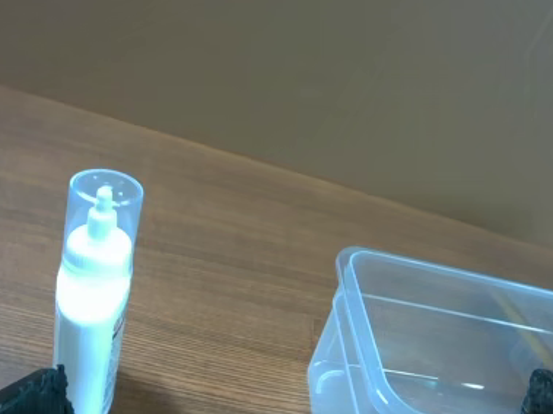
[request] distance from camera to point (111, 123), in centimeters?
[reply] 58.0 centimeters.
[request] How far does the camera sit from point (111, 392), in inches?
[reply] 9.8 inches.
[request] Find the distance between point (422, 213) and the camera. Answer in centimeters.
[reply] 63.4 centimeters.
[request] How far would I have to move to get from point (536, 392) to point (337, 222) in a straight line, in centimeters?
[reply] 45.2 centimeters.
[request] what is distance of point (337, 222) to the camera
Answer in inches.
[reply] 21.2 inches.
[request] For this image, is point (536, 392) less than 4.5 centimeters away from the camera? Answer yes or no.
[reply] No.
